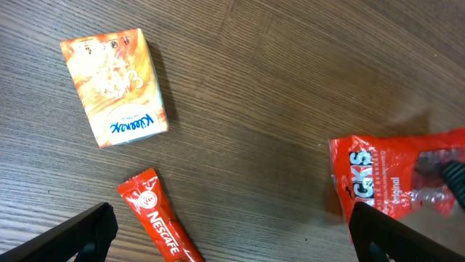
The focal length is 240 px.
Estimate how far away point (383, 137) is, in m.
0.27
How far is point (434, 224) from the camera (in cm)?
31.5
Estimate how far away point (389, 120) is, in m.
0.26
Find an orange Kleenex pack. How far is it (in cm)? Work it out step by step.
Location: (112, 86)
Edges: (100, 34), (132, 141)
Size in the image = sqrt((132 - 100)**2 + (141 - 34)**2) = 112 px
True size ~ 7.4 cm
Depth = focal length * true size / size in the image = 240 * 7.4 / 112 = 15.9 cm
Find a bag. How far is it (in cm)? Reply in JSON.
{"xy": [396, 178], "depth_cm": 22.3}
